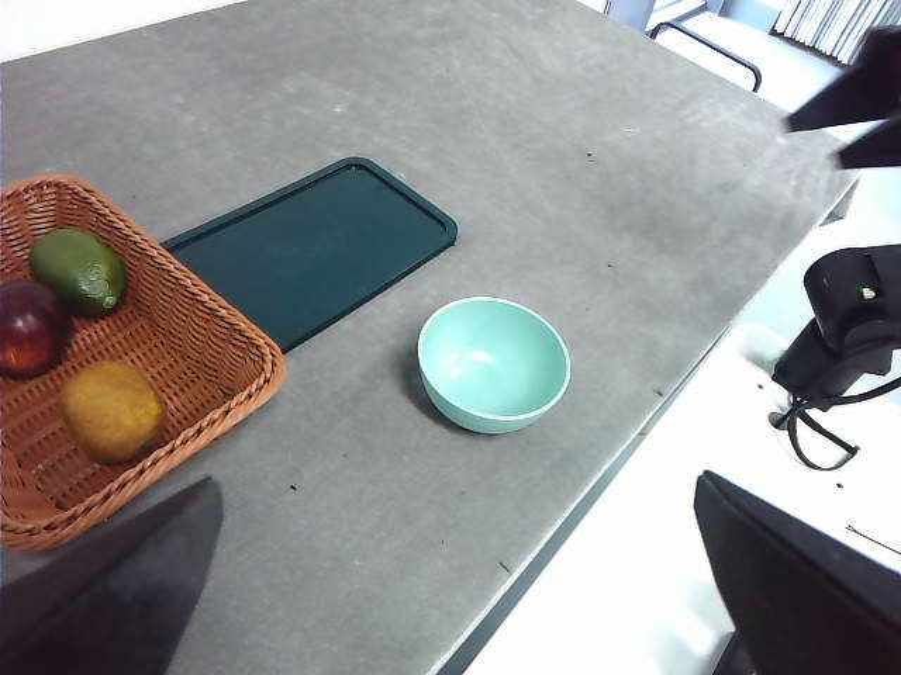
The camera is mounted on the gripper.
How wide is the teal bowl, so I know how far to open the claw? Reply in plain English.
Answer:
Side to side, the width of the teal bowl is about 11.8 cm.
what is distance of the black tray to the camera
Reply in plain English.
Answer:
The black tray has a depth from the camera of 59.5 cm.
How far are the brown wicker basket at column 214, row 366 and the black tray at column 299, row 256 from each other? Reply in plain English.
Answer:
distance from the brown wicker basket at column 214, row 366 to the black tray at column 299, row 256 is roughly 15.4 cm
